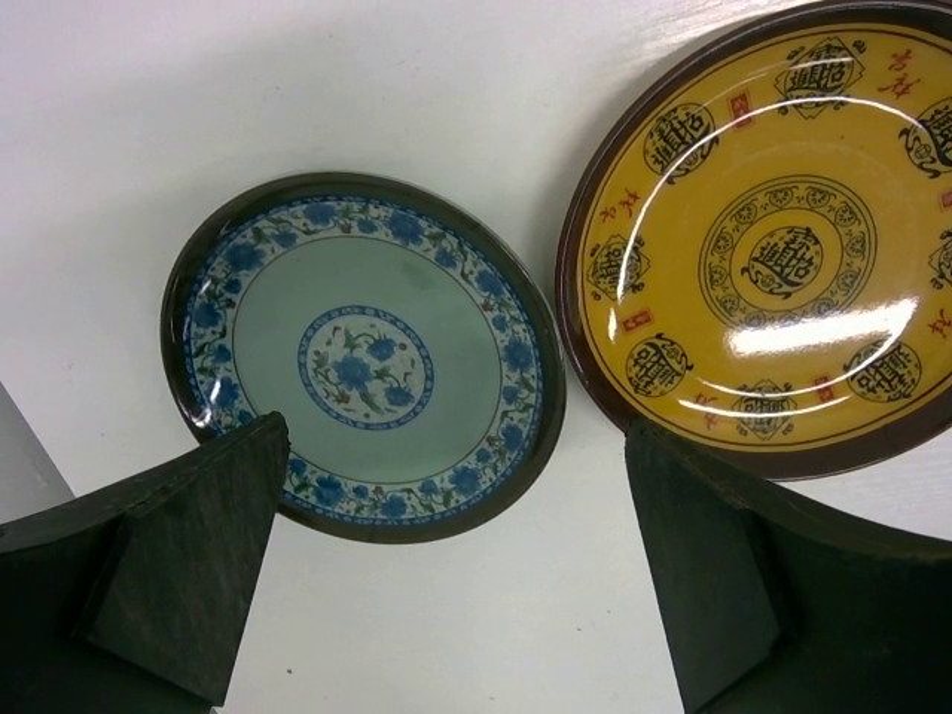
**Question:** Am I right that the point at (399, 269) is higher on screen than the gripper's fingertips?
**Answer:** yes

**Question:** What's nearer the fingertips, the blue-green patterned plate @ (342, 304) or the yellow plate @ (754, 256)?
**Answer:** blue-green patterned plate

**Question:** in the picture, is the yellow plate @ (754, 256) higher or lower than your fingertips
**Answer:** higher

